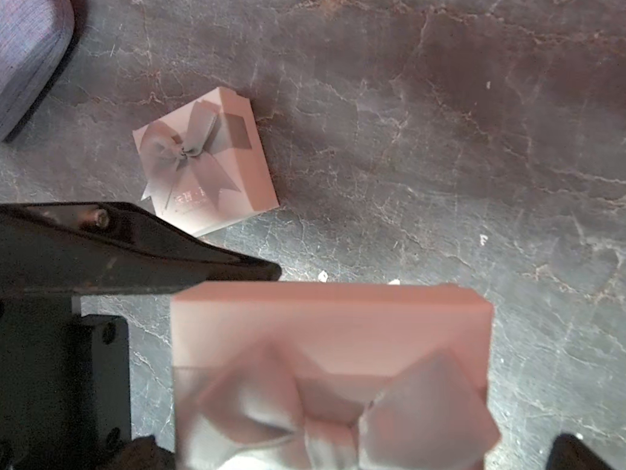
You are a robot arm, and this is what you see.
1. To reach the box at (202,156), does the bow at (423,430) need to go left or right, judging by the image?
left
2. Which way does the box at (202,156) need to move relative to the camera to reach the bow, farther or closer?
closer
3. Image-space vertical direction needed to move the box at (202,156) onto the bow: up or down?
down
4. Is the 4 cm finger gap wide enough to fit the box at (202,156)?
no
